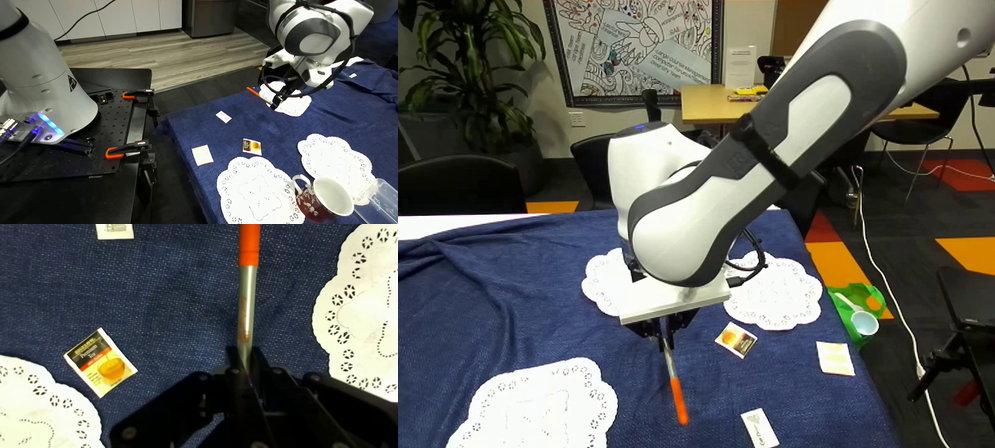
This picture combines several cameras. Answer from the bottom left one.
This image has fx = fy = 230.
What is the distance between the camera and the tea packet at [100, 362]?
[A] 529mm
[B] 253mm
B
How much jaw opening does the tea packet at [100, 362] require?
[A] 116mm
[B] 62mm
B
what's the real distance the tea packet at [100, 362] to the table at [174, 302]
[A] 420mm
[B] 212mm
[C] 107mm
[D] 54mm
C
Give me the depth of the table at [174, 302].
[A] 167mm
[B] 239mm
B
